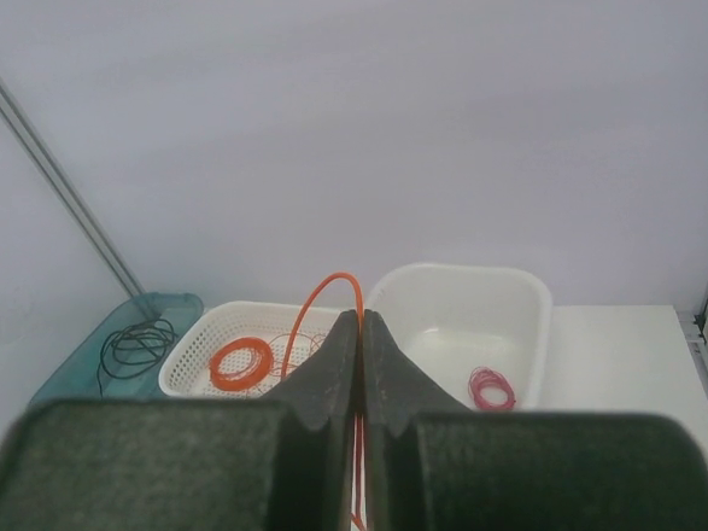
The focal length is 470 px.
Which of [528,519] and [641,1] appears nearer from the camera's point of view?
[528,519]

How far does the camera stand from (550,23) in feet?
1.946

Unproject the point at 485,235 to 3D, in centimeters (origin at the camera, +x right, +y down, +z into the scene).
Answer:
(22.9, -5.1, 81.5)

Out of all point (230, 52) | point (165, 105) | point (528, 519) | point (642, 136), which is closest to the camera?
point (528, 519)

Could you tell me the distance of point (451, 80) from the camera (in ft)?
2.187

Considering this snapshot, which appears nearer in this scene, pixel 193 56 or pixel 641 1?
pixel 641 1

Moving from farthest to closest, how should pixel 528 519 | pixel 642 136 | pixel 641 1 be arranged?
pixel 642 136, pixel 641 1, pixel 528 519

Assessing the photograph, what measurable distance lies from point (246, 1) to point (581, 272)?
688 millimetres

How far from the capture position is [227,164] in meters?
0.852

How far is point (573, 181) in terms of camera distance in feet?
2.348

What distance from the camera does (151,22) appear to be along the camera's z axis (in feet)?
2.357

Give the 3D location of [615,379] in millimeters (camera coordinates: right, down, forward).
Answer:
(413, 180, 729)

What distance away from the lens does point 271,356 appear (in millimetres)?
942

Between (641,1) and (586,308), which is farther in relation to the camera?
(586,308)

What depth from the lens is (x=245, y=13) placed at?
0.677 m

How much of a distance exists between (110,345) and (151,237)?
258 mm

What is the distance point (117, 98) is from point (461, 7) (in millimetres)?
590

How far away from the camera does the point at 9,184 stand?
0.889 m

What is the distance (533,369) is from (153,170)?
0.754m

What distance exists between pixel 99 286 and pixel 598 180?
103.0 centimetres

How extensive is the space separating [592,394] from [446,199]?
0.384 meters

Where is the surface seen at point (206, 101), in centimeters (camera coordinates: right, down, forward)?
(-24.3, -27.0, 78.2)

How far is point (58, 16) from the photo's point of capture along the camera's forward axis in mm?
750
